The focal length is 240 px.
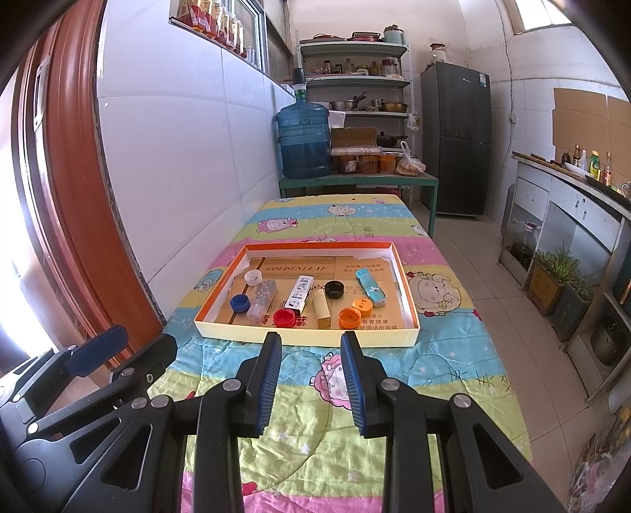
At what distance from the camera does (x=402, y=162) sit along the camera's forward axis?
1102mm

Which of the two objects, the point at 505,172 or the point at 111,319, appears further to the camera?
the point at 505,172

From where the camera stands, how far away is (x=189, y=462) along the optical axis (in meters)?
0.170

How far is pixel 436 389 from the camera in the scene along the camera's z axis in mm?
229

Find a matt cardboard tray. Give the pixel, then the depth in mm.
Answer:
(308, 338), 291 mm

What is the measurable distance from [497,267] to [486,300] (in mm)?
428

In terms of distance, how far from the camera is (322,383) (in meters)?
0.255

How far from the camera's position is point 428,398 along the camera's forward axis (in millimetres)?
71

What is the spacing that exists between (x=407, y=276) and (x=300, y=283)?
0.191 metres

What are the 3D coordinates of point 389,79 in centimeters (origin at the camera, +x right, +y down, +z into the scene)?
(67.8, -174.1, 153.3)

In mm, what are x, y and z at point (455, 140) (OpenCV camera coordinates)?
(1237, -1177, 1597)

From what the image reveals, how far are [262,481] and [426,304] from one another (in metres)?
0.327

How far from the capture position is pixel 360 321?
33.0 cm

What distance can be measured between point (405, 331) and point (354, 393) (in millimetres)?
210

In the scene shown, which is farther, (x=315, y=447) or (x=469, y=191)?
(x=469, y=191)

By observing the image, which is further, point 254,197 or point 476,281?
point 476,281

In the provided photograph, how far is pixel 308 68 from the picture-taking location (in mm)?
1685

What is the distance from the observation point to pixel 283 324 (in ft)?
1.063
